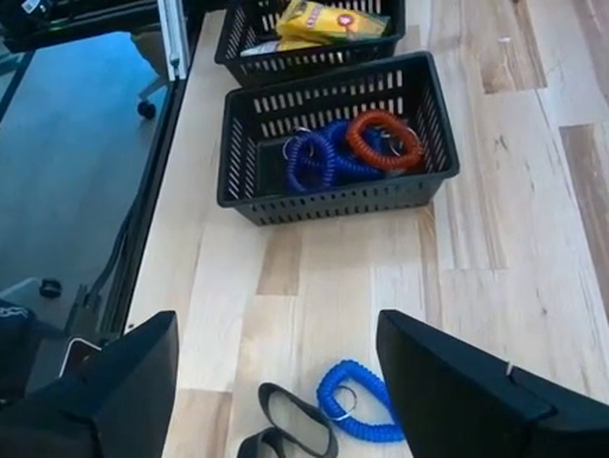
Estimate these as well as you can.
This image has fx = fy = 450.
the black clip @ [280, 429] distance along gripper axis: 11.8 centimeters
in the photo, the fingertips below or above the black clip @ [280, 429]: above
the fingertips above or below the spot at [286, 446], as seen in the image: above
